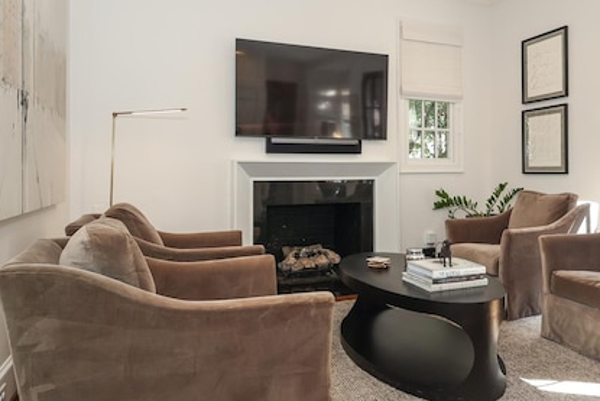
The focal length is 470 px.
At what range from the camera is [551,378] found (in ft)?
7.60

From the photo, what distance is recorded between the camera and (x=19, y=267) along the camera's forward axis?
1.32 metres

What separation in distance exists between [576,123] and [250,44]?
9.81ft

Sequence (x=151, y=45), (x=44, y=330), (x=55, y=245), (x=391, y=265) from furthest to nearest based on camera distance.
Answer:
(x=151, y=45)
(x=391, y=265)
(x=55, y=245)
(x=44, y=330)

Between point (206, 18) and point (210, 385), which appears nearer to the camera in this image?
point (210, 385)

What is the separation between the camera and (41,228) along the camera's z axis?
9.99 feet

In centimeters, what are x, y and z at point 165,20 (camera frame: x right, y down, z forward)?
(-111, -150, 393)

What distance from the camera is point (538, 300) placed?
3.31m

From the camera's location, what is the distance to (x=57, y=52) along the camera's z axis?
10.5 ft

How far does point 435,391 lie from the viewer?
2165 millimetres

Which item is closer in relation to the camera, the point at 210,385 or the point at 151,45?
the point at 210,385

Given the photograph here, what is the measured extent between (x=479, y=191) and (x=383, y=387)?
324 centimetres

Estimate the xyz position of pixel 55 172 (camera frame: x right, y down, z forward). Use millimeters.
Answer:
(-1563, -189, 3212)

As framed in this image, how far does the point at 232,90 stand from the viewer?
412cm

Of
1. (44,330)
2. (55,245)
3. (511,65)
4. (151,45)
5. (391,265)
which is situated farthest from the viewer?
(511,65)

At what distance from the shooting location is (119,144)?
387 cm

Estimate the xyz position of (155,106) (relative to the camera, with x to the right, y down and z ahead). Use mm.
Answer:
(-1172, -781, 3944)

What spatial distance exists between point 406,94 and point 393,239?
148 cm

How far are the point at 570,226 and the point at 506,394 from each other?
5.51ft

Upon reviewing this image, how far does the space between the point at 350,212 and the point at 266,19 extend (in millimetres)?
1970

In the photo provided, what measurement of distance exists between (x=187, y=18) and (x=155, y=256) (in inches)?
93.5

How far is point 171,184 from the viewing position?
13.1 ft

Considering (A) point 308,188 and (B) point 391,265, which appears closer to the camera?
(B) point 391,265
